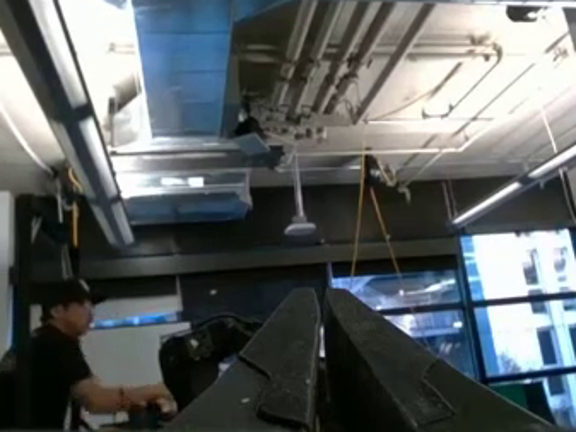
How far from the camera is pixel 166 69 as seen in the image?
104.29 inches

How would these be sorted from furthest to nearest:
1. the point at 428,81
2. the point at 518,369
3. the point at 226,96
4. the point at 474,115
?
the point at 518,369 > the point at 474,115 > the point at 428,81 > the point at 226,96

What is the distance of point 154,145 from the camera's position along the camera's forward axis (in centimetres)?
363.2

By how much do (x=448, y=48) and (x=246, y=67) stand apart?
1.167 meters

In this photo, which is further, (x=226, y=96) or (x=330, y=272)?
(x=330, y=272)

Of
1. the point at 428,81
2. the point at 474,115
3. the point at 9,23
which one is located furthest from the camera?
the point at 474,115

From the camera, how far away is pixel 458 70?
3.464 m

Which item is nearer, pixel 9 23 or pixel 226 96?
pixel 9 23

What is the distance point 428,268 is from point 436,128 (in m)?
1.359

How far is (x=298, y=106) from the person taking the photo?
370.1cm

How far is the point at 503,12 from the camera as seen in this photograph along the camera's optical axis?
2.970 metres

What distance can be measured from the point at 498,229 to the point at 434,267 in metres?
0.703

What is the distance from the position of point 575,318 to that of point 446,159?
1.791 metres

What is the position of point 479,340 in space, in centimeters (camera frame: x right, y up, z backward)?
(161.7, -105.4, -474.6)

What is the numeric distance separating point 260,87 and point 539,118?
6.869ft

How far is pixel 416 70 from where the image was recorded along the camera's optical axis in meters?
3.429

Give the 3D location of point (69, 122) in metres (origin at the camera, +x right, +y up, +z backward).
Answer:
(-1.000, 0.430, -2.547)

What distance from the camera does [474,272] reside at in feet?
16.188

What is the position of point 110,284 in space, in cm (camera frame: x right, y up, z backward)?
(-150.5, -57.8, -471.4)

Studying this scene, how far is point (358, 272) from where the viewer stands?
16.009ft

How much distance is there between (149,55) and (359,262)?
2901 millimetres

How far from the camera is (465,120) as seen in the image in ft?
13.286
